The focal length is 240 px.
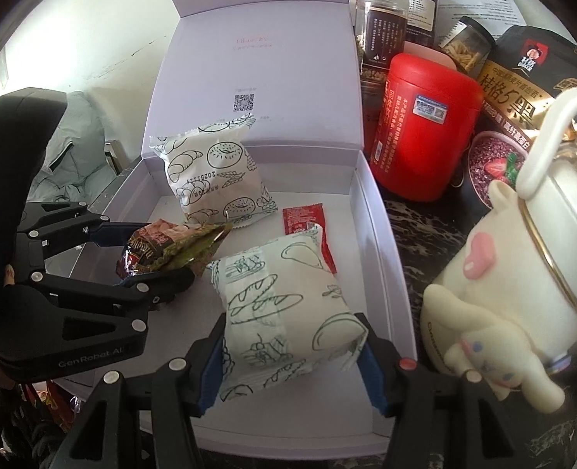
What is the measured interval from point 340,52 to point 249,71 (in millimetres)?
96

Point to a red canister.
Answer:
(422, 130)

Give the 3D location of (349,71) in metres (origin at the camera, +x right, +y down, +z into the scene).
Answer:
(0.060, -0.166, 0.194)

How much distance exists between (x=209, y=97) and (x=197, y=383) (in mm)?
239

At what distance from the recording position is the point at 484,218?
98 millimetres

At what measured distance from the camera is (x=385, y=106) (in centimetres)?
20.3

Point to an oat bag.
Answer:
[526, 88]

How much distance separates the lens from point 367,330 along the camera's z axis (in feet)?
0.29

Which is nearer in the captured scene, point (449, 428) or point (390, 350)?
point (449, 428)

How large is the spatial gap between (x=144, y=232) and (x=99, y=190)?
0.71m

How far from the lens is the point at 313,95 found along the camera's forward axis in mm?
198

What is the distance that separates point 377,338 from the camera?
0.09 metres

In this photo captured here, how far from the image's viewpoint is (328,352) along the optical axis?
0.274 feet

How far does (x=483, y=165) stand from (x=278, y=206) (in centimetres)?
22.2

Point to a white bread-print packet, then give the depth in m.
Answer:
(212,177), 0.170 m

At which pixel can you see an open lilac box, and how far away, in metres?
[379,239], 0.153 metres

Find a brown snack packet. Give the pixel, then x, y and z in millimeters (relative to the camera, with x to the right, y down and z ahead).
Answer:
(166,243), at (-79, 4, 140)

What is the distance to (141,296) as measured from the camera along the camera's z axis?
10.2 centimetres

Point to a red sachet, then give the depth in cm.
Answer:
(302, 218), 21.4 cm

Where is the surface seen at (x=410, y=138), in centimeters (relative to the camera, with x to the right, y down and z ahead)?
(11.4, -9.4, 19.2)

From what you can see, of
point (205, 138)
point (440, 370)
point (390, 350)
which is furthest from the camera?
point (205, 138)

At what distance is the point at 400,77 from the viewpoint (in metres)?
0.17

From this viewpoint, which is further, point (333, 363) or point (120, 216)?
point (120, 216)
